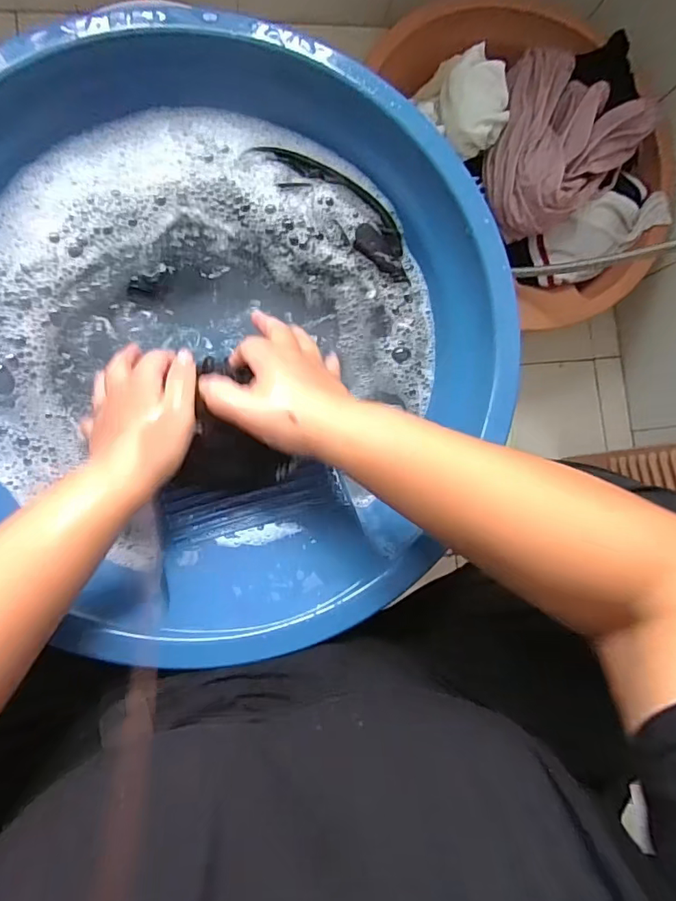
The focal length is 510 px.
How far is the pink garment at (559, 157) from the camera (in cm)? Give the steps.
Edges: (627, 84), (508, 244)
Physical span: about 27.3 cm
Apparent span = sqrt((627 - 508)^2 + (244 - 84)^2) = 199 px
Depth = focal length * physical span / apparent span = 510 * 27.3 / 199 = 70.0 cm
